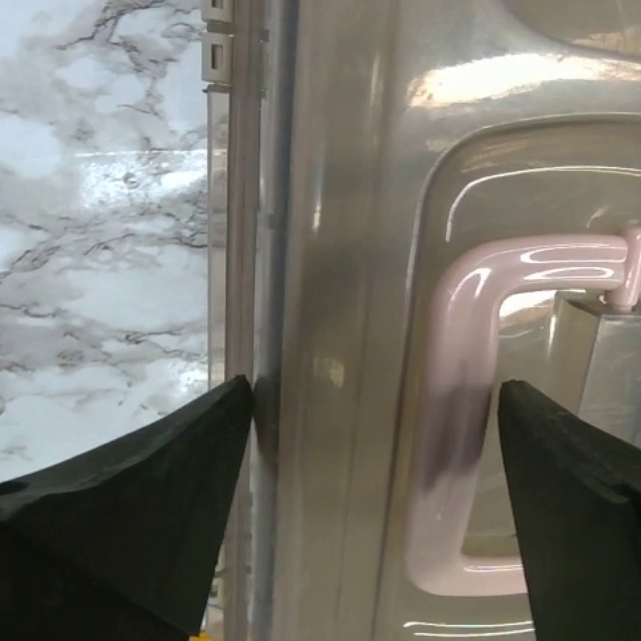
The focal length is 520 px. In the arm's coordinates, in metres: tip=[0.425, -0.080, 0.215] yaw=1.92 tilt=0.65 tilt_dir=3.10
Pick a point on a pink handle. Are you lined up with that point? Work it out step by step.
Pink handle: at (605, 263)
Going straight down, the gripper lands at: (377, 392)
Error right in the image: about 0.056 m
Error up in the image: about 0.037 m
Image right, in the arm's axes = (cos(yaw), sin(yaw)) = (cos(1.92), sin(1.92)) = (-0.342, 0.940)
Image up, in the arm's axes = (-sin(yaw), cos(yaw)) = (-0.940, -0.342)
Move = error right * image right + error up * image up = 0.056 * (-0.342, 0.940) + 0.037 * (-0.940, -0.342) = (-0.054, 0.040) m
New position = tip + move = (0.425, -0.080) + (-0.054, 0.040) = (0.371, -0.040) m
Length of the move = sqrt((-0.054)^2 + 0.040^2) = 0.067 m
Lined up (within 0.02 m)? 0.067 >= 0.02, so no
